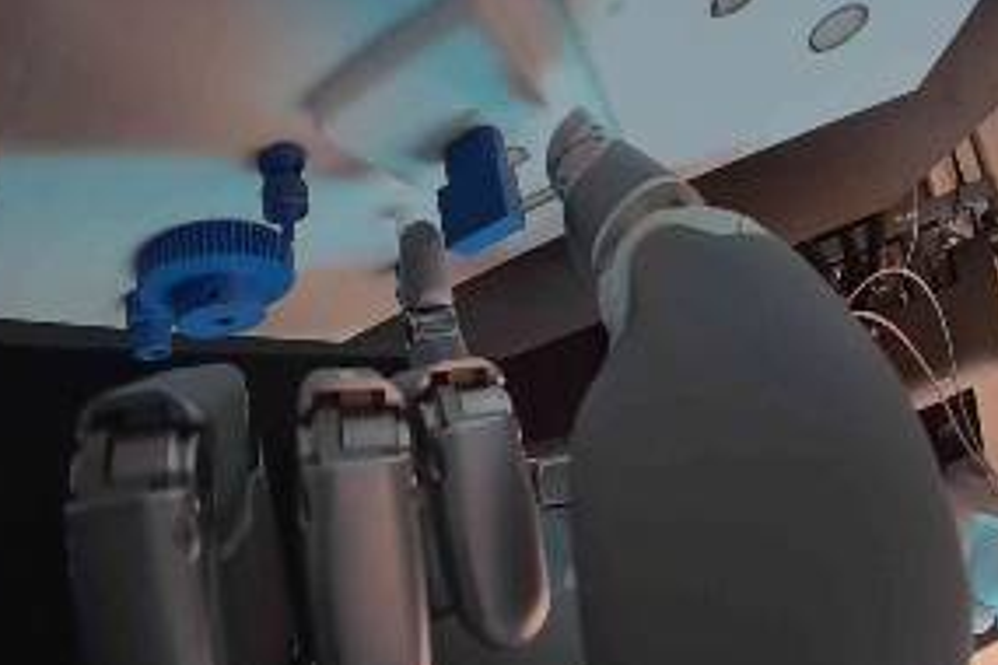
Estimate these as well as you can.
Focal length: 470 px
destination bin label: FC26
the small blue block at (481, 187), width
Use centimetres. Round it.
2 centimeters
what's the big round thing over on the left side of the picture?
a blue gear
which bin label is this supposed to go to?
FC26
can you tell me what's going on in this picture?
a grey robot hand is reaching toward a pale surface with a few blue plastic parts on it, and there are some cables off to the right.
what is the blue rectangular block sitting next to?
it's next to the tips of the robot's fingers.
